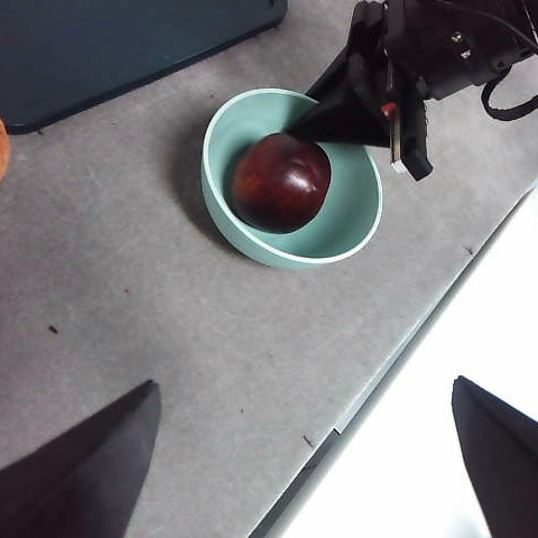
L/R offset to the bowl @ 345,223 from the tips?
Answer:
24 millimeters right
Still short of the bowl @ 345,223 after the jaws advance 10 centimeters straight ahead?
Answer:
yes
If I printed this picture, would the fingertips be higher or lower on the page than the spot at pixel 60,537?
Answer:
higher
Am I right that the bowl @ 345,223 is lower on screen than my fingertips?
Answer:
no
